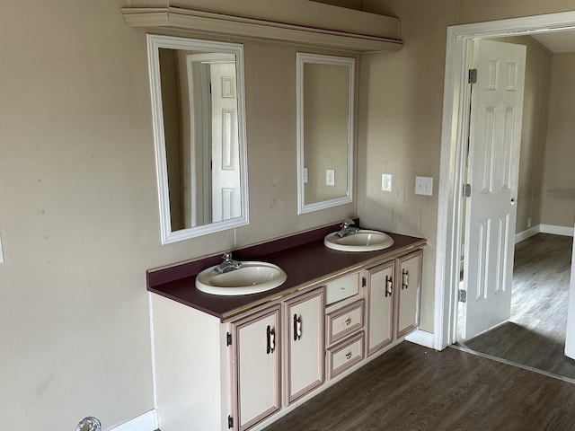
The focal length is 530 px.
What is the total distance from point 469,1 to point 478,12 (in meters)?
0.09

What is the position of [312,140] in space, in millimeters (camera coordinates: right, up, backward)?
(152, 462, -3283)

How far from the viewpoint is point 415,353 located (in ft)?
11.3

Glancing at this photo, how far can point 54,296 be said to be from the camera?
2.18 meters

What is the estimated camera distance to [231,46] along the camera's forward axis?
8.86 feet

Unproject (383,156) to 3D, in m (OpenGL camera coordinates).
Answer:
(0.63, 0.39, -3.54)

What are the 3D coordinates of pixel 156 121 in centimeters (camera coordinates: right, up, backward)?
(-60, 43, -243)

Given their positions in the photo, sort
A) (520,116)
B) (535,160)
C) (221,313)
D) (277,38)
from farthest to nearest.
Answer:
(535,160) → (520,116) → (277,38) → (221,313)

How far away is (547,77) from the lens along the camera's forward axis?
6242 millimetres

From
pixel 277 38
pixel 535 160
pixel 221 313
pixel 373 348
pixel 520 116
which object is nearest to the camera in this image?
pixel 221 313

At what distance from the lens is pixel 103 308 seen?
235 cm

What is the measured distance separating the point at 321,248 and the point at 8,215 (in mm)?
1741

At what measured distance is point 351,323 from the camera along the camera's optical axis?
115 inches

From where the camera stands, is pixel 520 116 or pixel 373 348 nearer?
pixel 373 348

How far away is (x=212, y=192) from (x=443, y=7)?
5.76ft

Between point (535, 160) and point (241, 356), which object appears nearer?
point (241, 356)

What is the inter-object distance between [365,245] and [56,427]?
1.94 m

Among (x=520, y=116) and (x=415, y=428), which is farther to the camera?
(x=520, y=116)

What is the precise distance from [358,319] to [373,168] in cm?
111

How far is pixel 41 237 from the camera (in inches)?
83.5

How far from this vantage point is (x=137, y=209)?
2420mm

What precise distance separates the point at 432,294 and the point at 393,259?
48cm

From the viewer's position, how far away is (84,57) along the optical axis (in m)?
2.17
